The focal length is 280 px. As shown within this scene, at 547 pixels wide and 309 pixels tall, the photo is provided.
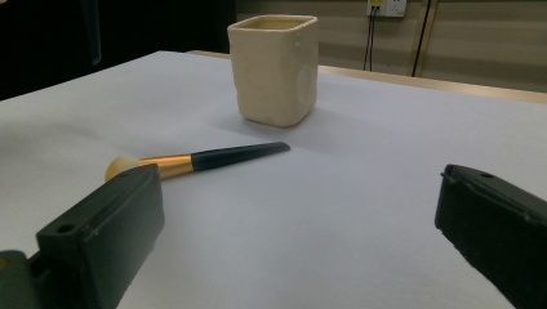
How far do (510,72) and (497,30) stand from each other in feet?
0.638

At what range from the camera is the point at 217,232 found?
0.208 metres

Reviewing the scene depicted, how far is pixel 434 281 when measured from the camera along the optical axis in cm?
16.7

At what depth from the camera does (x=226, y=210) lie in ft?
0.743

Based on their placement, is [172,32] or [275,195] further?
[172,32]

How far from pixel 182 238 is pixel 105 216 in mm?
155

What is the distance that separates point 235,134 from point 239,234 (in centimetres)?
14.5

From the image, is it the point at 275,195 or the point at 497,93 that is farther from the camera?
the point at 497,93

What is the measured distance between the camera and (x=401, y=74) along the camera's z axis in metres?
1.418

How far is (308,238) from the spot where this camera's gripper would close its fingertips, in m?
0.103

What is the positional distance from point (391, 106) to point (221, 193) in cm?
24.6

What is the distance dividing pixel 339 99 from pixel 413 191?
0.618 feet

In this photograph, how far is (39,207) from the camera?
0.795 ft

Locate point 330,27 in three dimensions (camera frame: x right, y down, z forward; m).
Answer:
(0.304, -0.667, 1.471)

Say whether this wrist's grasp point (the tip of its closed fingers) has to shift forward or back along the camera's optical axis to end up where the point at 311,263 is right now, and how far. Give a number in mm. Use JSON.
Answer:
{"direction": "forward", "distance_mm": 70}

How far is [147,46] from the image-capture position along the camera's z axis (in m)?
1.066

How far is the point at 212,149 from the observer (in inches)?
11.83

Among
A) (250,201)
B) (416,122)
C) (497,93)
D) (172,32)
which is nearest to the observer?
(250,201)

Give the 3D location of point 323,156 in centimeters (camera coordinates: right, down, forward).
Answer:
(5.0, 0.2, 27.8)

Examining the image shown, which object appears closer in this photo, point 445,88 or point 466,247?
point 466,247

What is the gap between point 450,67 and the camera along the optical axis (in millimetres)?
1305

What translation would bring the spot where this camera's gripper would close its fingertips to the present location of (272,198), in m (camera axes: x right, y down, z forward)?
(-0.009, 0.031, 0.122)

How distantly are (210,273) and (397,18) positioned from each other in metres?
1.462

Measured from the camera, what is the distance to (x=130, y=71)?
0.554 m

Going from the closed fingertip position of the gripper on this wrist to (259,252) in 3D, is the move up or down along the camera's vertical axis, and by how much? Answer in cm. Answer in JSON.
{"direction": "down", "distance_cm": 6.1}

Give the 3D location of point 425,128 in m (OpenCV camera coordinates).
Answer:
(0.168, -0.029, 0.309)

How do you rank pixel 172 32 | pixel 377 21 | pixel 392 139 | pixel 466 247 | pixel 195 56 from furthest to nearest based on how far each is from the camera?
pixel 377 21 → pixel 172 32 → pixel 195 56 → pixel 392 139 → pixel 466 247
